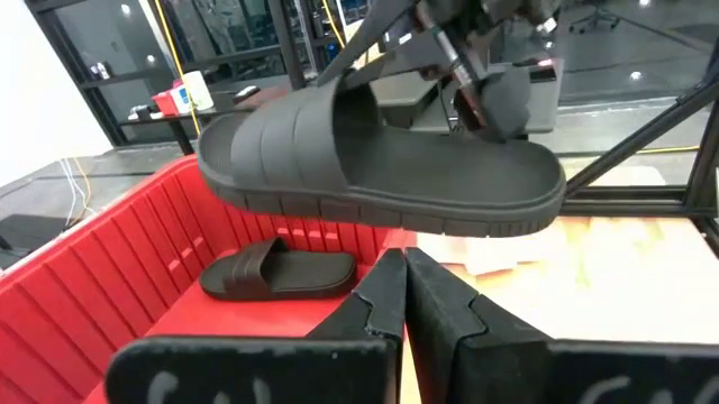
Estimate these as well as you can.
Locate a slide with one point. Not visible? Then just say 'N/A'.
(382, 157)
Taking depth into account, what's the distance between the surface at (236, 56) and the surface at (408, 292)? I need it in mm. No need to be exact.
4383
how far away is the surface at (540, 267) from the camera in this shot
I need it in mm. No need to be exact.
564
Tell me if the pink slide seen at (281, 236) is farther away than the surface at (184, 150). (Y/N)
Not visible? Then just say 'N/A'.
N/A
